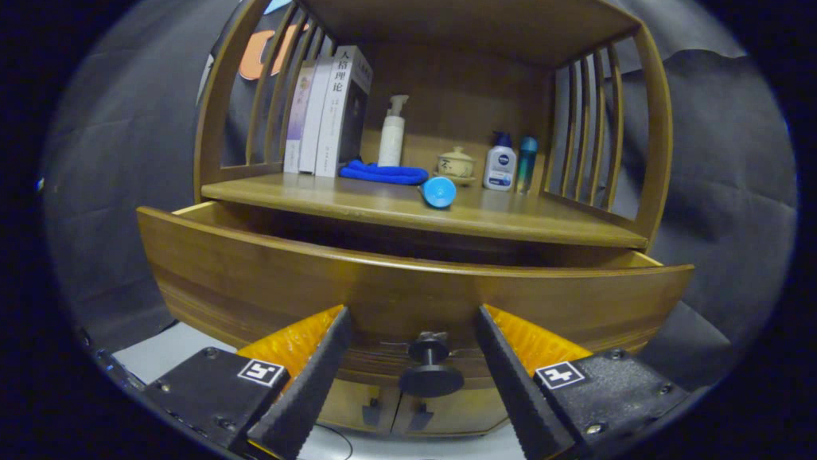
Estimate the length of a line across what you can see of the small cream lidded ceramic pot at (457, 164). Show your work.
Physical span ≈ 7.6 cm
Edge pixels: (437, 157), (473, 172)
Apparent span = √((473 − 437)² + (172 − 157)²) = 39 px
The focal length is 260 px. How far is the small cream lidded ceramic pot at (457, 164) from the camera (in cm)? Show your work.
Distance from the camera = focal length × physical span ÷ apparent span = 260 × 7.6 ÷ 39 = 50.7 cm
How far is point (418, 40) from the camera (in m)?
0.450
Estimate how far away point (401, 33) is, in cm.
42.1
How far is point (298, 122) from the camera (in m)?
0.375
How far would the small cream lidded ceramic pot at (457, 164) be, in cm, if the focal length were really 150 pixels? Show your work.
Distance from the camera = focal length × physical span ÷ apparent span = 150 × 7.6 ÷ 39 = 29.2 cm
